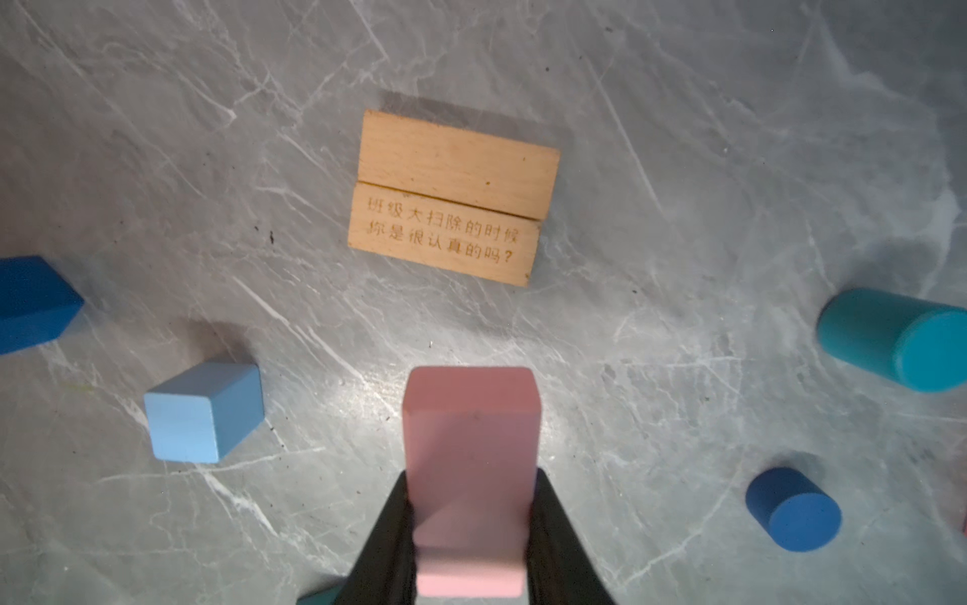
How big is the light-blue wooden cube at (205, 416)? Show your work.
Real size ≈ 4.3 cm
Edge pixels: (199, 364), (211, 462)
Apparent size = √((211 - 199)² + (462 - 364)²) = 99 px
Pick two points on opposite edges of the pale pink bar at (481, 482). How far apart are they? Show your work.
Real size ≈ 2.9 cm
Edge pixels: (407, 482), (534, 482)
Apparent size = 534 - 407 = 127 px
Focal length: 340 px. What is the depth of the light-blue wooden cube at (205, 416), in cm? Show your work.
Depth = focal length · real size / apparent size = 340 · 4.3 / 99 = 14.8 cm
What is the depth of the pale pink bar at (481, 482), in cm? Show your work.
Depth = focal length · real size / apparent size = 340 · 2.9 / 127 = 7.8 cm
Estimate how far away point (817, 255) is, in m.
0.14
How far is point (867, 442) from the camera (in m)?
0.16
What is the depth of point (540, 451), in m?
0.17
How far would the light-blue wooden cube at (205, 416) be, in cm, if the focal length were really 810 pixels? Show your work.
Depth = focal length · real size / apparent size = 810 · 4.3 / 99 = 35.2 cm
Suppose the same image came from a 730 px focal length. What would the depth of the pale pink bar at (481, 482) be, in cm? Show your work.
Depth = focal length · real size / apparent size = 730 · 2.9 / 127 = 16.7 cm
